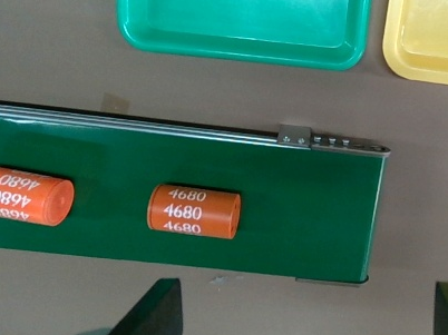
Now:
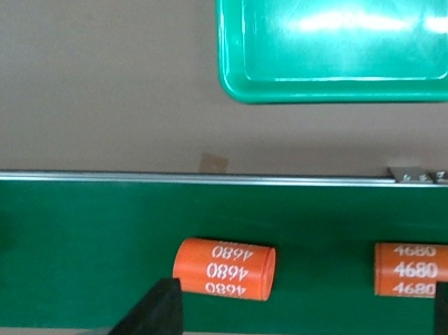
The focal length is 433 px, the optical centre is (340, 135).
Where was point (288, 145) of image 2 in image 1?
[187, 95]
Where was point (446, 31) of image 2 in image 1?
[344, 2]
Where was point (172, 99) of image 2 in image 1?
[72, 38]
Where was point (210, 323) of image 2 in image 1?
[100, 250]
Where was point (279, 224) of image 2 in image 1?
[165, 170]
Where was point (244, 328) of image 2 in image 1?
[132, 257]
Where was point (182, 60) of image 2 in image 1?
[82, 0]
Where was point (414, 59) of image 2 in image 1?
[311, 26]
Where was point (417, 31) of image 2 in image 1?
out of view
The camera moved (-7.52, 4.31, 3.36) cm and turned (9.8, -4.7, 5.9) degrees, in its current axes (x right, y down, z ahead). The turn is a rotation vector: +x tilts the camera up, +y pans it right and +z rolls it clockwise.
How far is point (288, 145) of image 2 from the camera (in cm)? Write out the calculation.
Match in image 1: (187, 95)
Lens distortion: small
Corrected for the turn = (187, 95) rotated by (-9.8, 4.7, -5.9) degrees = (226, 183)
Disparity in x = 226 − 288 = -62 px
Pixels from centre = 226 − 340 = -114 px
Depth = (focal length × move right − pixels from centre × move ahead) / disparity = (433 × (-7.52) − (-114) × 3.36) / (-62) = (-3256.16 − (-383.04)) / (-62) = -2873.12 / (-62) = 46.3 cm
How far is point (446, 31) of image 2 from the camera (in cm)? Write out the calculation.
Match in image 1: (344, 2)
Lens distortion: small
Corrected for the turn = (344, 2) rotated by (-9.8, 4.7, -5.9) degrees = (369, 78)
Disparity in x = 369 − 446 = -77 px
Pixels from centre = 369 − 340 = 29 px
Depth = (focal length × move right − pixels from centre × move ahead) / disparity = (433 × (-7.52) − 29 × 3.36) / (-77) = (-3256.16 − 97.44) / (-77) = -3353.6 / (-77) = 43.6 cm
